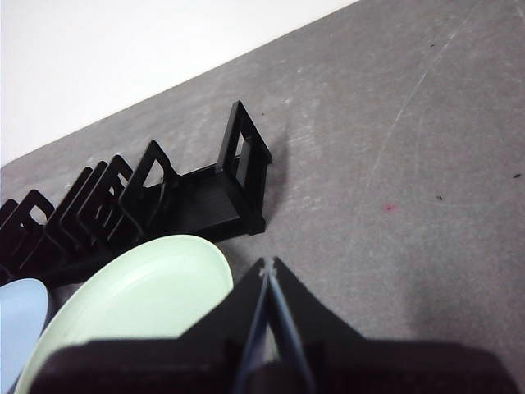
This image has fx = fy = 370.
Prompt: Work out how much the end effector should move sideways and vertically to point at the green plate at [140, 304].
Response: left: 10.6 cm, down: 12.3 cm

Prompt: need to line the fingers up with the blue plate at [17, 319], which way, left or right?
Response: left

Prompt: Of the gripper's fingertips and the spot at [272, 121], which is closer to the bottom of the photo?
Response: the gripper's fingertips

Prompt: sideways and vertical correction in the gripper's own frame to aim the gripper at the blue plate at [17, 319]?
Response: left: 27.2 cm, down: 19.8 cm

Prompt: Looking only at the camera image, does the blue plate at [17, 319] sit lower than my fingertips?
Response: yes

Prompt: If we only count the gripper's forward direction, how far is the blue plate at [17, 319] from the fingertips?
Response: 21.1 cm

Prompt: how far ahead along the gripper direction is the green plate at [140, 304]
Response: 14.0 cm

